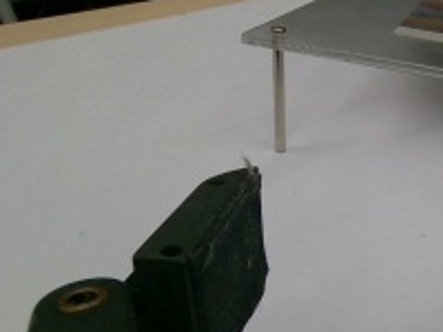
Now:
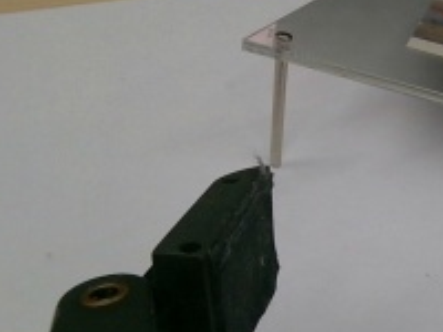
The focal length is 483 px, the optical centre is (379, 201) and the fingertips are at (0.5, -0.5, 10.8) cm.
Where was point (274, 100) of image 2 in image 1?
[274, 90]
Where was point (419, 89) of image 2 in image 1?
[408, 65]
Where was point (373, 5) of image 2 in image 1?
[365, 4]
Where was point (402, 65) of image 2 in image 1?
[391, 47]
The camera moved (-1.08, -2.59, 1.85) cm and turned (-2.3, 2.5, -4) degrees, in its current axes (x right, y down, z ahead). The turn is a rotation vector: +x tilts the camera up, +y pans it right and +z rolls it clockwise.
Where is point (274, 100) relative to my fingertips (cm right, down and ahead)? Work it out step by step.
Match in image 1: (274, 90)
Lens distortion: small
Without the rotation = (274, 90) rotated by (2.3, -2.5, 4) degrees = (259, 60)
Shift in y = 60 - 100 = -40 px
Pixels from centre = 60 - 201 = -141 px
Depth = (focal length * move down - pixels from centre * move ahead) / shift = (483 * (-2.59) - (-141) * 1.85) / (-40) = (-1250.97 - (-260.85)) / (-40) = -990.12 / (-40) = 24.8 cm
Right of the camera = (x - centre x) * depth / focal length = (274 - 379) * 24.8 / 483 = -5.4 cm
Down from the camera = (y - centre y) * depth / focal length = (100 - 201) * 24.8 / 483 = -5.2 cm
From the fingertips = (right, down, depth) - fingertips = (-5.4, -5.2, 24.8) - (0.5, -0.5, 10.8) = (-5.9, -4.7, 14.0) cm
Would the fingertips close on that exact spot? no
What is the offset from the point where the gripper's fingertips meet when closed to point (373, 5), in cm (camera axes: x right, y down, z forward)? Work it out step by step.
Match in image 1: (365, 4)
Lens distortion: small
Without the rotation = (365, 4) rotated by (2.3, -2.5, 4) degrees = (358, -21)
Shift in y = -21 - 5 = -26 px
Pixels from centre = -21 - 201 = -222 px
Depth = (focal length * move down - pixels from centre * move ahead) / shift = (483 * (-2.59) - (-222) * 1.85) / (-26) = (-1250.97 - (-410.7)) / (-26) = -840.27 / (-26) = 32.3 cm
Right of the camera = (x - centre x) * depth / focal length = (373 - 379) * 32.3 / 483 = -0.4 cm
Down from the camera = (y - centre y) * depth / focal length = (5 - 201) * 32.3 / 483 = -13.1 cm
From the fingertips = (right, down, depth) - fingertips = (-0.4, -13.1, 32.3) - (0.5, -0.5, 10.8) = (-0.9, -12.6, 21.5) cm
Would the fingertips close on that exact spot? no
